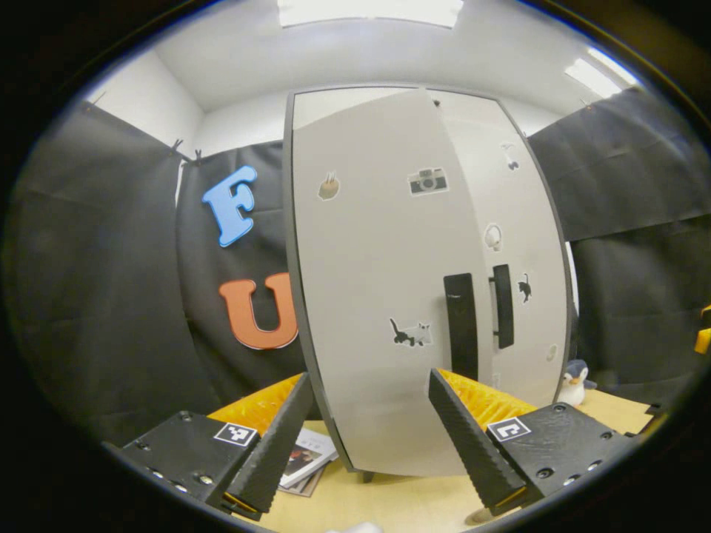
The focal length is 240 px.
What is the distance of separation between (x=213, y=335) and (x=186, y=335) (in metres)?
0.12

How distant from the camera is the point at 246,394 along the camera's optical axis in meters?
0.77

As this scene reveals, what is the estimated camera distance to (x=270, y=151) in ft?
2.86

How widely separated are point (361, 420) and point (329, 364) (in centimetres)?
12.8

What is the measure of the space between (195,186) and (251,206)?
308mm

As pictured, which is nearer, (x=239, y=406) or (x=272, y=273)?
(x=239, y=406)

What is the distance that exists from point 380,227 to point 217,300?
769 millimetres

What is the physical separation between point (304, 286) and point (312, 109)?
38.3 cm

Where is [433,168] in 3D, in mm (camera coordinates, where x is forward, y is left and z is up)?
(290, -106, 156)

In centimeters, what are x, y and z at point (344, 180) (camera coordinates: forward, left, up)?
(32.6, 1.8, 14.2)

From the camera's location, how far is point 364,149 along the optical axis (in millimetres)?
321

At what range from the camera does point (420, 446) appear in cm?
28.8

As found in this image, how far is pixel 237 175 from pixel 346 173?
75.3 cm

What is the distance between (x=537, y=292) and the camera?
1.060 ft

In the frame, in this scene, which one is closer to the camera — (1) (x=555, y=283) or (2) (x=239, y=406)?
(2) (x=239, y=406)

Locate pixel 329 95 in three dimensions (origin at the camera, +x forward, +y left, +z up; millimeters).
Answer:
(367, 61, 403)

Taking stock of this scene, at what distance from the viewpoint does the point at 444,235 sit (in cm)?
28.4

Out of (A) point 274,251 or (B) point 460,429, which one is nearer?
(B) point 460,429

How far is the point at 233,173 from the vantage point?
0.83 m

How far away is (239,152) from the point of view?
84.9cm

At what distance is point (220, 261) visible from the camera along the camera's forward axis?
0.81 metres

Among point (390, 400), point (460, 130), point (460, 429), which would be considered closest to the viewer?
point (460, 429)

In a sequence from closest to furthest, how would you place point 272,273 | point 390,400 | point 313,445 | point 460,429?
1. point 460,429
2. point 390,400
3. point 313,445
4. point 272,273
